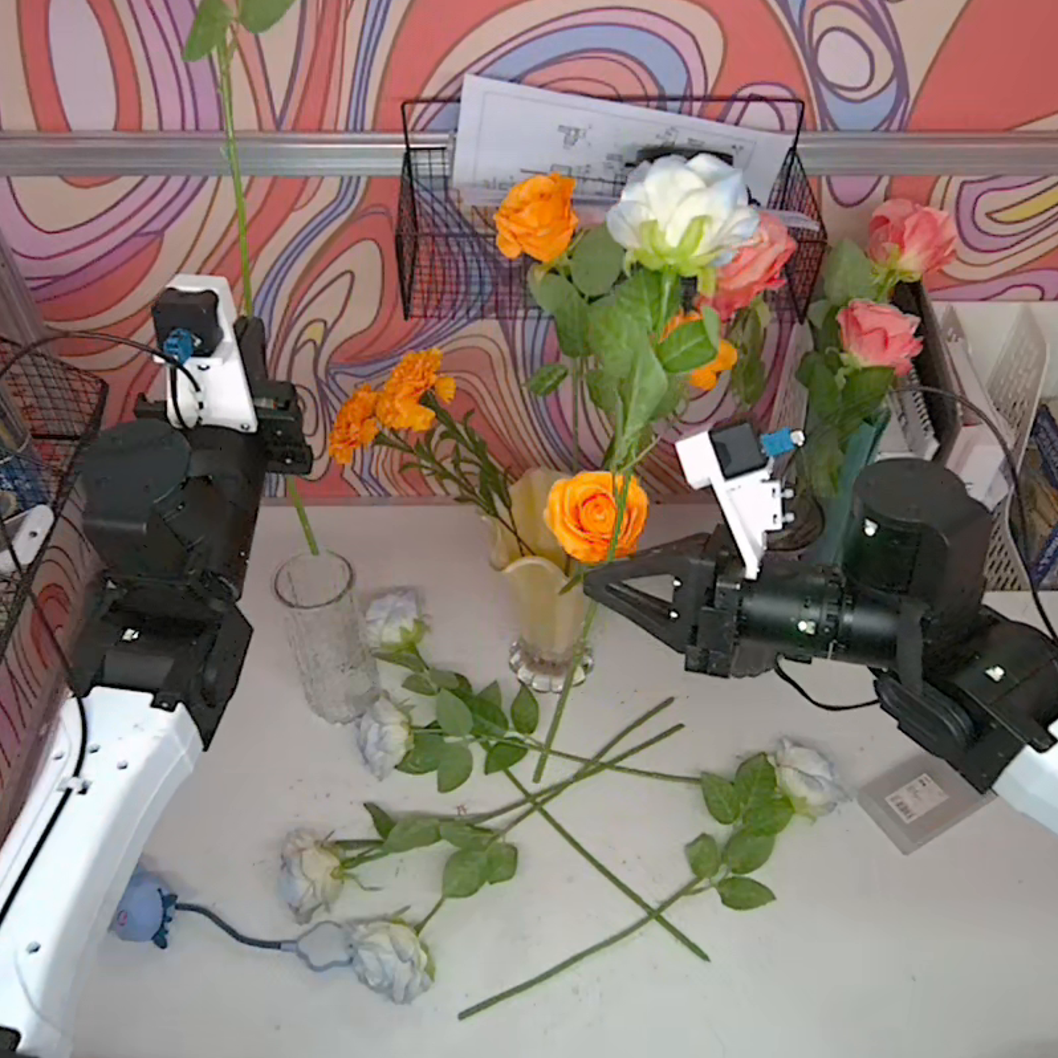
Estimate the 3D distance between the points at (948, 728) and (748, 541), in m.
0.148
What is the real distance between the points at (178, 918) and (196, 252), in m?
0.661
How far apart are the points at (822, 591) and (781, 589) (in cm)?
2.3
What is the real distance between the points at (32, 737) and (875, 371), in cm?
94.7
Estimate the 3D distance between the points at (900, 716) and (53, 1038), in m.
0.440
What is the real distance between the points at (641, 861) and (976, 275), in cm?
70.9
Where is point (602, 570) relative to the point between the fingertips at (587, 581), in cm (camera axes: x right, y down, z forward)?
0.9, -0.7, -1.2
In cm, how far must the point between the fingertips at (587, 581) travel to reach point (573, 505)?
6.7
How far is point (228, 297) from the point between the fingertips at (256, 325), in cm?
10.3
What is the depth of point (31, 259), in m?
1.003
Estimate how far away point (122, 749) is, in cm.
49.1
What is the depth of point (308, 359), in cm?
111.1
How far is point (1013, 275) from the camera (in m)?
1.038
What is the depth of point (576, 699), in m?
1.039
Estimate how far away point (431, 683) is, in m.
1.013
